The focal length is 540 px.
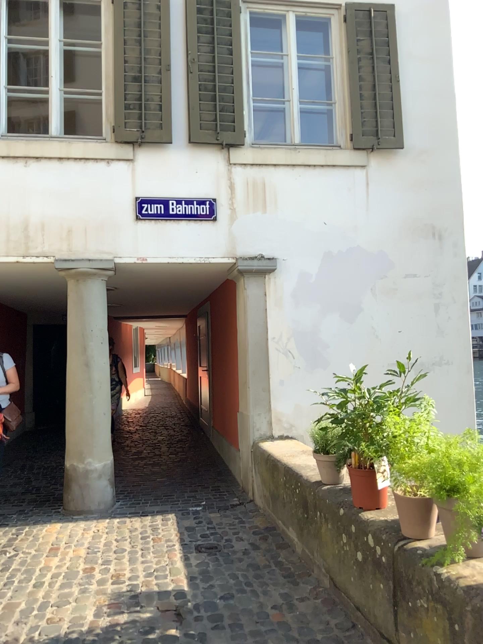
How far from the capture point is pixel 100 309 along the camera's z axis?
4887mm

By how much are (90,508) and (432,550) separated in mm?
3327

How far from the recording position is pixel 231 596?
122 inches

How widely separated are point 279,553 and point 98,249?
296cm

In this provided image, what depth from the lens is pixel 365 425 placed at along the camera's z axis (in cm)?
283

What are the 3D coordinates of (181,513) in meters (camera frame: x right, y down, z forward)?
(-0.52, 1.65, 4.58)

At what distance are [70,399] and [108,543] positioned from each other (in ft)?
4.59

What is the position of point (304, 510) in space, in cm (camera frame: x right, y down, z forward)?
(41, 125, 352)

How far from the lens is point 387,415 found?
261 centimetres

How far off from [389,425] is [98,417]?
9.85ft

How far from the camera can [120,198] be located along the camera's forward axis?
4.91 meters

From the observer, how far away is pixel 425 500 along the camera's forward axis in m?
2.34

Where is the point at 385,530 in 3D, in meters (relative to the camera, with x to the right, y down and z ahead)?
(0.66, 0.98, 2.49)

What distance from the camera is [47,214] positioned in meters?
4.79

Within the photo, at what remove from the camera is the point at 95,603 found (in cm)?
304

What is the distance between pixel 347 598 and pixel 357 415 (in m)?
0.99

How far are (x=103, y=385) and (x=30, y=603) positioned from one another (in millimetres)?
2073

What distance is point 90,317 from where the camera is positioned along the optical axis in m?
4.81
